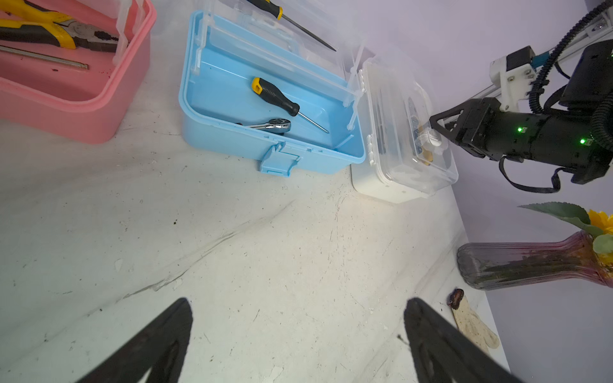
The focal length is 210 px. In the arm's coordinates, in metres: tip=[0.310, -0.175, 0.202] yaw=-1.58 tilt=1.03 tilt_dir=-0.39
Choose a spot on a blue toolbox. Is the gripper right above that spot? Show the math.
Blue toolbox: at (229, 138)
Where the gripper would land: (213, 304)
Gap right in the picture ≈ -0.023 m (as if seen from straight overhead; perspective puts the point's pixel right of the landing spot)
Gap up in the picture ≈ 0.165 m
Picture right, in the arm's axes = (cos(yaw), sin(yaw)) = (cos(-1.58), sin(-1.58)) = (-0.009, -1.000)
Picture up, in the arm's axes = (-sin(yaw), cos(yaw)) = (1.000, -0.009)
Move = gap right * picture right + gap up * picture up = -0.023 * (-0.009, -1.000) + 0.165 * (1.000, -0.009) = (0.165, 0.022) m
New position = tip + move = (0.310, -0.175) + (0.165, 0.022) = (0.475, -0.153) m
Distance to move = sqrt(0.165^2 + 0.022^2) = 0.166 m
Lined up (within 0.02 m)? 0.166 >= 0.02, so no
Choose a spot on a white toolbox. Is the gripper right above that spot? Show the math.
White toolbox: at (381, 187)
Where the gripper would land: (213, 304)
Gap right in the picture ≈ 0.255 m
Gap up in the picture ≈ 0.179 m
Picture right, in the arm's axes = (cos(yaw), sin(yaw)) = (cos(-1.58), sin(-1.58)) = (-0.009, -1.000)
Picture up, in the arm's axes = (-sin(yaw), cos(yaw)) = (1.000, -0.009)
Move = gap right * picture right + gap up * picture up = 0.255 * (-0.009, -1.000) + 0.179 * (1.000, -0.009) = (0.177, -0.257) m
New position = tip + move = (0.310, -0.175) + (0.177, -0.257) = (0.487, -0.432) m
Distance to move = sqrt(0.177^2 + (-0.257)^2) = 0.312 m
Lined up (within 0.02 m)? 0.312 >= 0.02, so no
